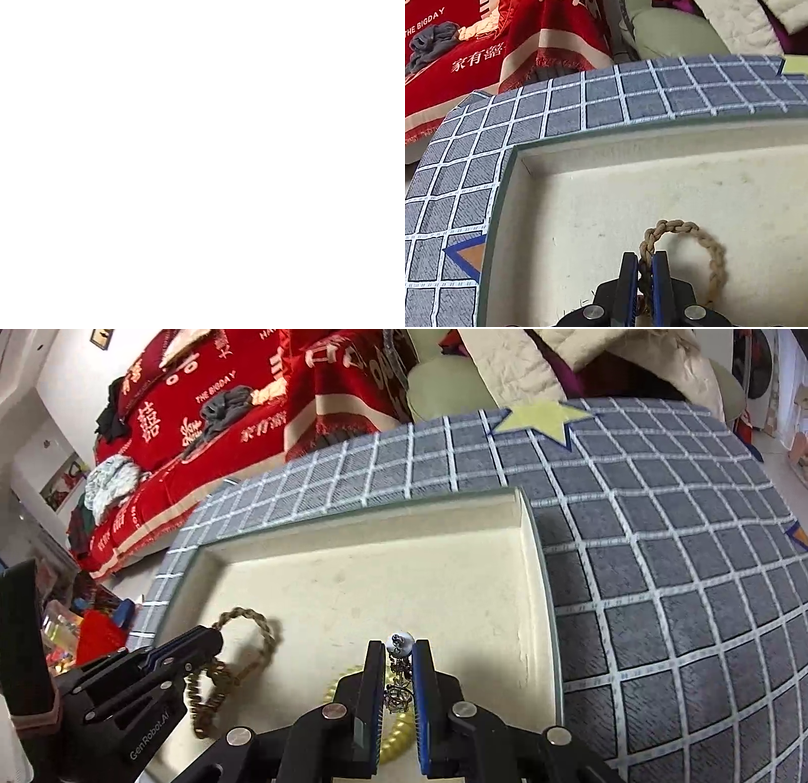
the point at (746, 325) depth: 11 centimeters
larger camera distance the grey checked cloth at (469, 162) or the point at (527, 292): the grey checked cloth at (469, 162)
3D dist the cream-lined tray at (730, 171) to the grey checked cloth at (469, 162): 23 centimeters
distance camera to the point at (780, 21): 43 centimeters
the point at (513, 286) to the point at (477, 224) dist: 7 centimeters
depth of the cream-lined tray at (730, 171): 18 centimeters
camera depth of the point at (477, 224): 19 centimeters
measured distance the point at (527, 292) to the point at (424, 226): 13 centimeters
